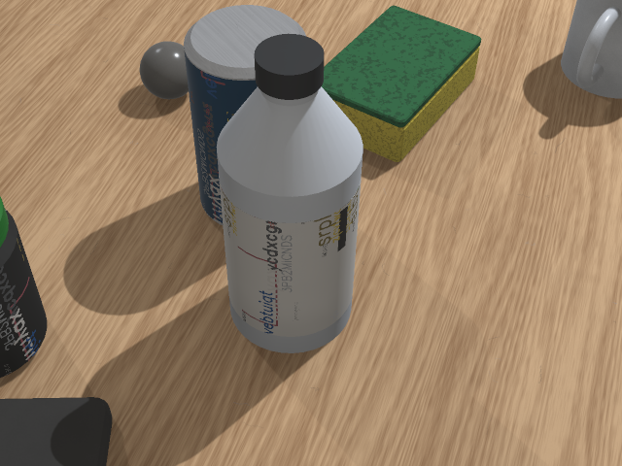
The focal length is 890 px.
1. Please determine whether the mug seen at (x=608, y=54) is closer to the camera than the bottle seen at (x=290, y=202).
No.
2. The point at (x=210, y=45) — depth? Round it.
Approximately 47 centimeters.
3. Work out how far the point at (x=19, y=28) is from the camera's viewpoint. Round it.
Approximately 69 centimeters.
